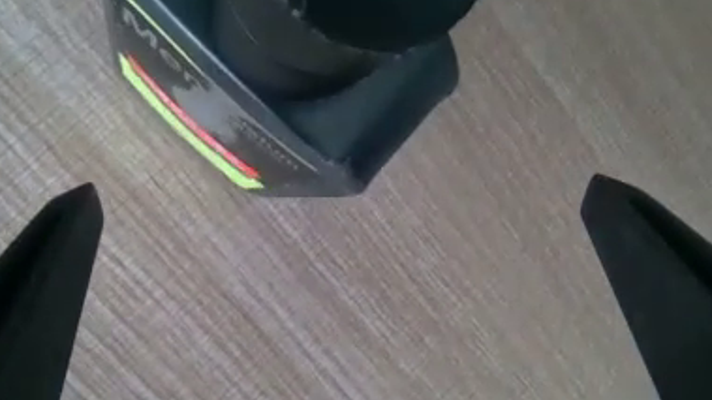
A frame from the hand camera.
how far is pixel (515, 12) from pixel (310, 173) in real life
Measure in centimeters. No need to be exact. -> around 15 centimeters
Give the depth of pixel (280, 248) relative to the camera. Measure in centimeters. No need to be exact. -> around 20 centimeters
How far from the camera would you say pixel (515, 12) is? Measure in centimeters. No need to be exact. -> around 24 centimeters
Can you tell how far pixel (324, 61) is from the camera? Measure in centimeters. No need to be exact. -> around 8 centimeters
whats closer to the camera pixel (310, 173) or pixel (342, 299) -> pixel (310, 173)
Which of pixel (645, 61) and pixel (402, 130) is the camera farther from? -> pixel (645, 61)
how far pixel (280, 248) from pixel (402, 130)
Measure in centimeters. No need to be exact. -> around 11 centimeters
